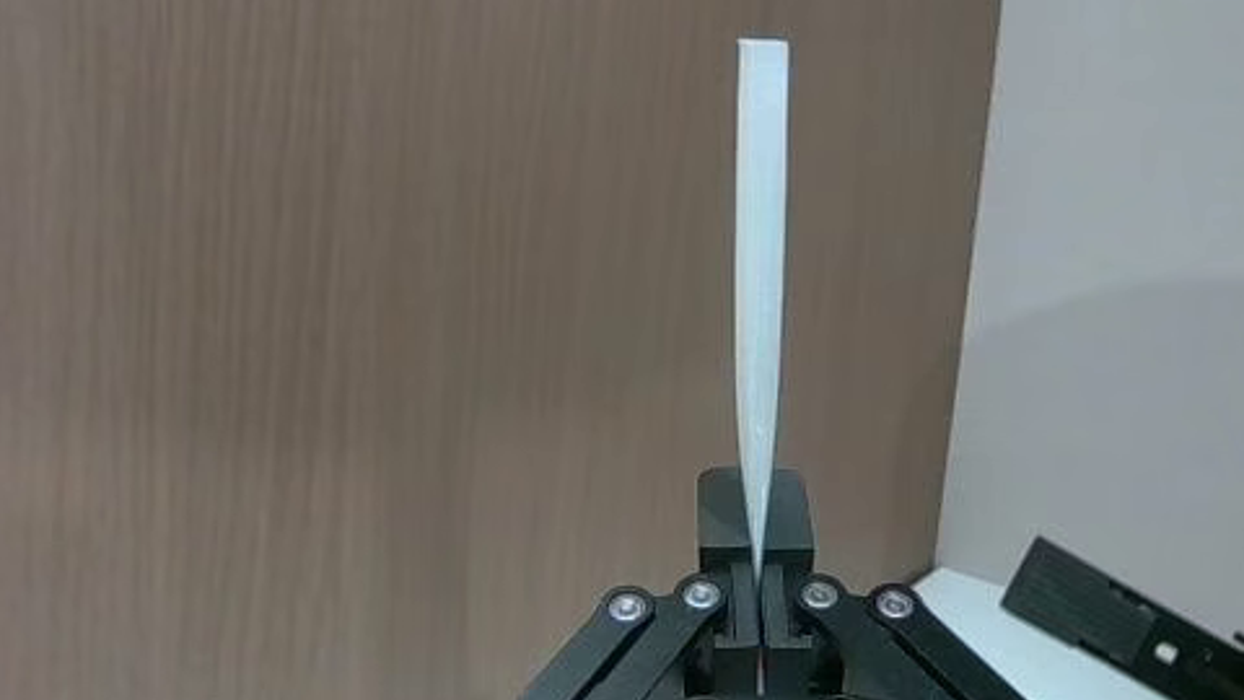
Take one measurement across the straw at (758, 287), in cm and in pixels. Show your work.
Physical size: about 8.3 cm
Opposite edges: (753, 558), (764, 40)
Size in pixels = sqrt((764 - 753)^2 + (558 - 40)^2) = 518 px
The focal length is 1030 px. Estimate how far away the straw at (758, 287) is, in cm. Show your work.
Depth = focal length * physical size / size in pixels = 1030 * 8.3 / 518 = 16.5 cm
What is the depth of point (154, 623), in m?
0.280
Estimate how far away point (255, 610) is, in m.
0.305
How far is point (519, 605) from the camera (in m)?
0.399
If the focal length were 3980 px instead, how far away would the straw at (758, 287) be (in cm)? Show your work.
Depth = focal length * physical size / size in pixels = 3980 * 8.3 / 518 = 63.8 cm
